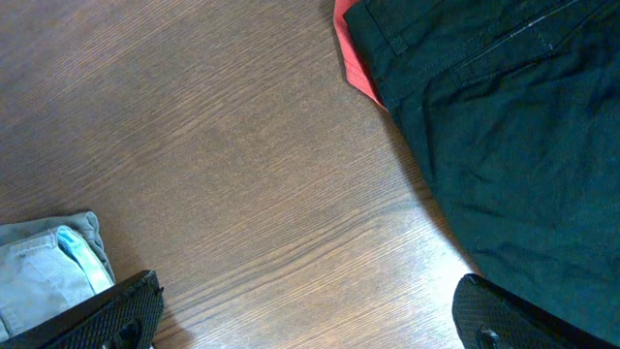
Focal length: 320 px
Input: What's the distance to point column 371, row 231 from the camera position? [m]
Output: 0.313
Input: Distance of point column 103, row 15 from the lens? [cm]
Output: 31.4
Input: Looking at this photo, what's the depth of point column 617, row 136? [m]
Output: 0.242
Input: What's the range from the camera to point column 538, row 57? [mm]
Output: 250
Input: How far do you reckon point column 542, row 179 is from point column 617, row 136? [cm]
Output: 5.8
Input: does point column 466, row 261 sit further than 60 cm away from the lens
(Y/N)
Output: N
